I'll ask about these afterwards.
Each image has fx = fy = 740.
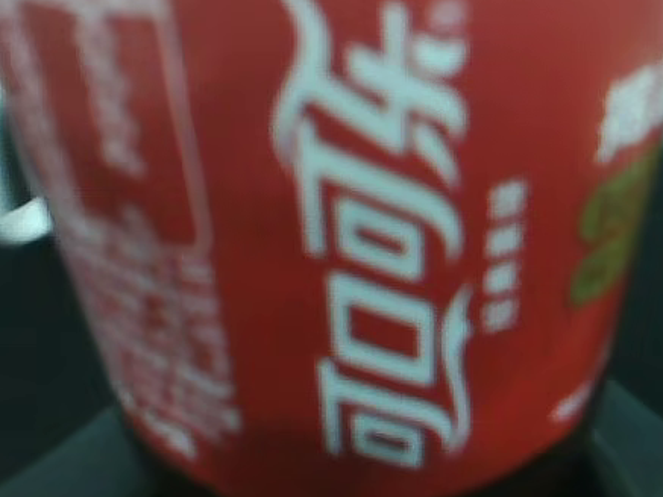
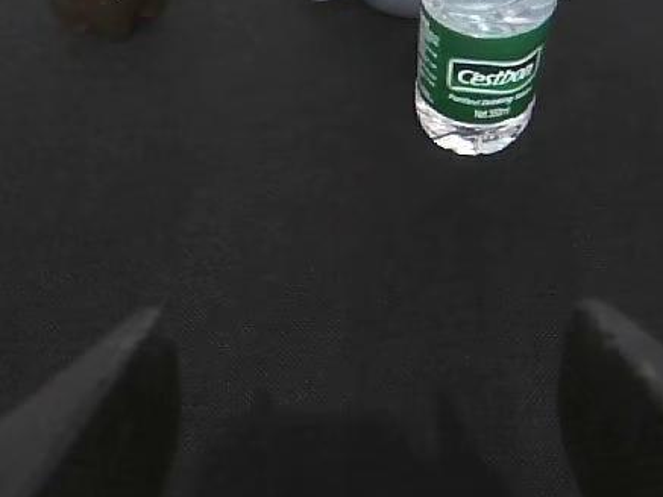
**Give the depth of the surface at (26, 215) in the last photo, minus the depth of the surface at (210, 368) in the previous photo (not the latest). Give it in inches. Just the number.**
8.9

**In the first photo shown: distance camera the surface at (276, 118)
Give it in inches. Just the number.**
2.0

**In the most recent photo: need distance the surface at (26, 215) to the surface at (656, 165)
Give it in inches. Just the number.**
9.4

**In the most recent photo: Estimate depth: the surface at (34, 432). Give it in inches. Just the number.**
3.3

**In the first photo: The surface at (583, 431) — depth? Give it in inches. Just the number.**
3.1

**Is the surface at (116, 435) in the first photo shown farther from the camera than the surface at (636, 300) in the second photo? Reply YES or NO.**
NO

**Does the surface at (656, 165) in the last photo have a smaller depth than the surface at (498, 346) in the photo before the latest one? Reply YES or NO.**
NO

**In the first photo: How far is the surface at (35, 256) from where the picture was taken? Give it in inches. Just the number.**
13.1

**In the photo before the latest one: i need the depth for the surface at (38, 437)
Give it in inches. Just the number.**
10.3

